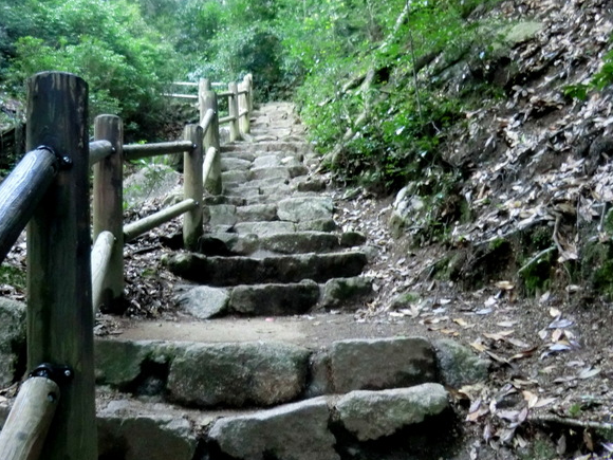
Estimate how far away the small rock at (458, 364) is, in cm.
237.9
